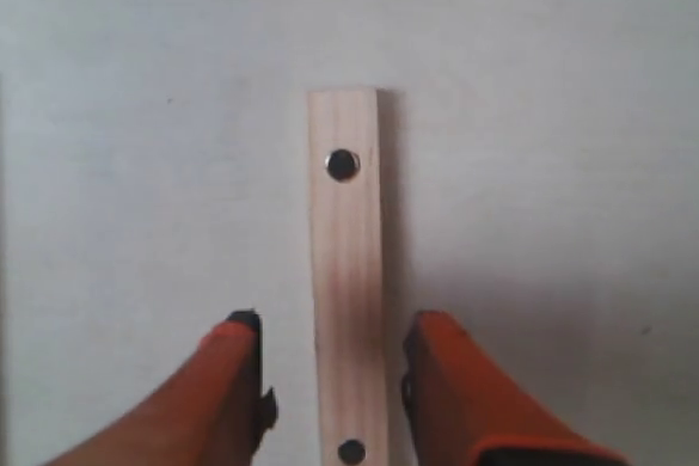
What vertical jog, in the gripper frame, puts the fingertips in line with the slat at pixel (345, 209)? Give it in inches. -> up: 0.8 in
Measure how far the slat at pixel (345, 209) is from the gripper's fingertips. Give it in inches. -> 1.4 in
